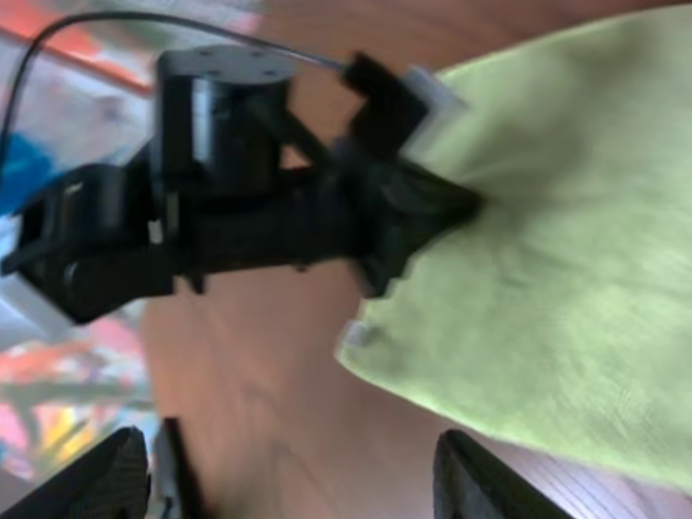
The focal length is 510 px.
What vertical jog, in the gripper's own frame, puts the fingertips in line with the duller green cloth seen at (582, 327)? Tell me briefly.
Move 7.1 centimetres down.
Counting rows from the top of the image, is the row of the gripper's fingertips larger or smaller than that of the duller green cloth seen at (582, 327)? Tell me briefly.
The row number is larger for the gripper's fingertips.
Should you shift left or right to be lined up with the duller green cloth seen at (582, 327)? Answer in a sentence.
Horizontally, the duller green cloth seen at (582, 327) is offset from the gripper to the right.
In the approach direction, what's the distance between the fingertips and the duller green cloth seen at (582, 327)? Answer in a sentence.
The remaining forward travel before the fingers are even with the duller green cloth seen at (582, 327) is 17.8 centimetres.
